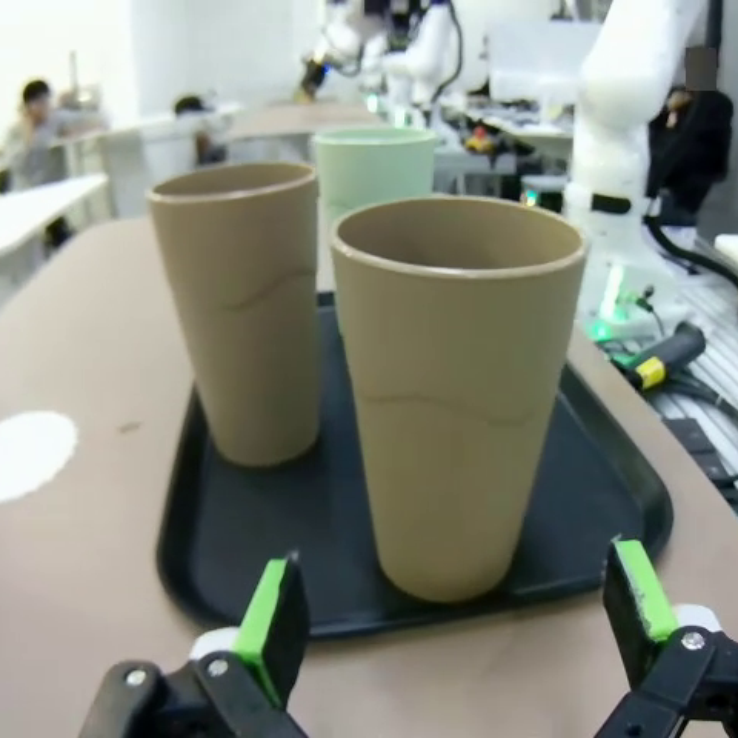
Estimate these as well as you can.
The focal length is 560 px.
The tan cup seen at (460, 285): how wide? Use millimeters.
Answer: The width of the tan cup seen at (460, 285) is 69 mm.
